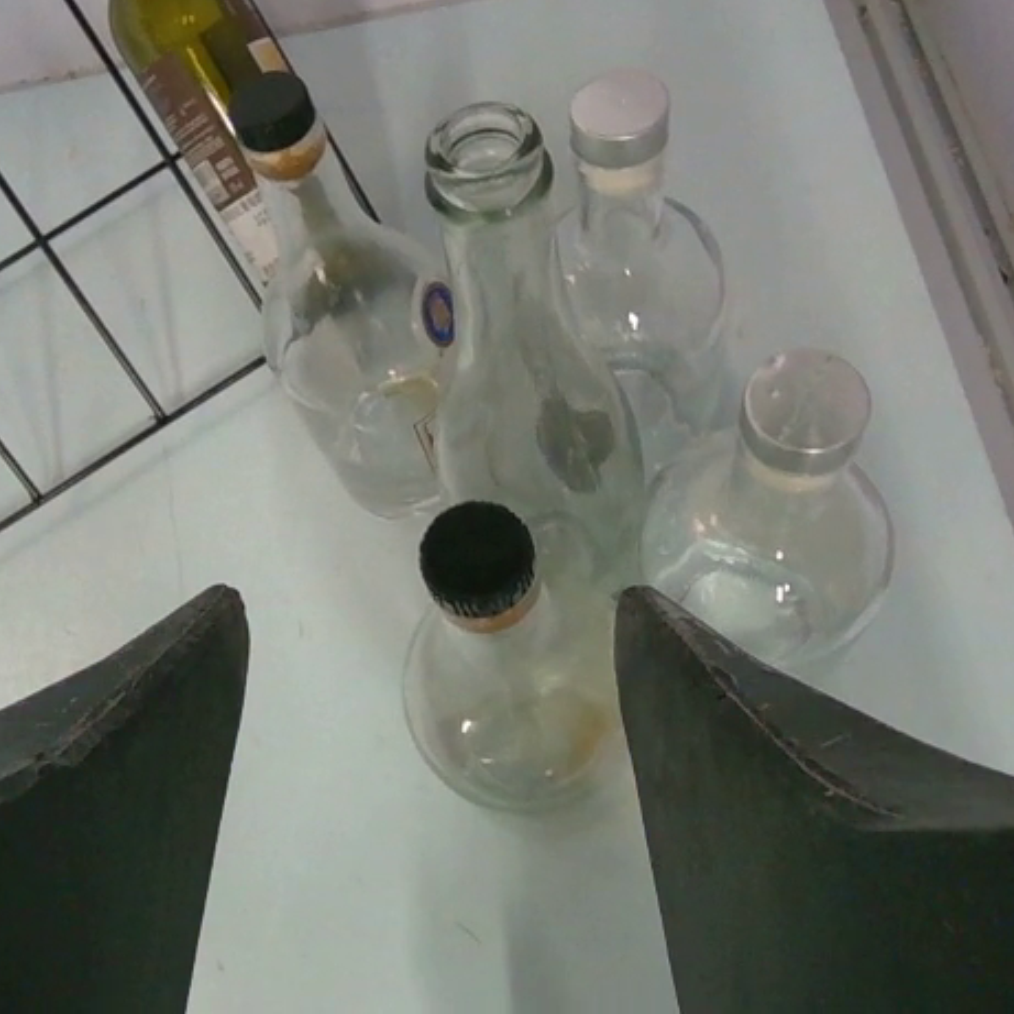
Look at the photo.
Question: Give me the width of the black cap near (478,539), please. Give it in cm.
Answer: 2.7 cm

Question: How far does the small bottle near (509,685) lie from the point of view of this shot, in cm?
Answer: 28.3 cm

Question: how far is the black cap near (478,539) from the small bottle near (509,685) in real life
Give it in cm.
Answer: 7.0 cm

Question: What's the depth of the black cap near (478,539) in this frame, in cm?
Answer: 23.2 cm

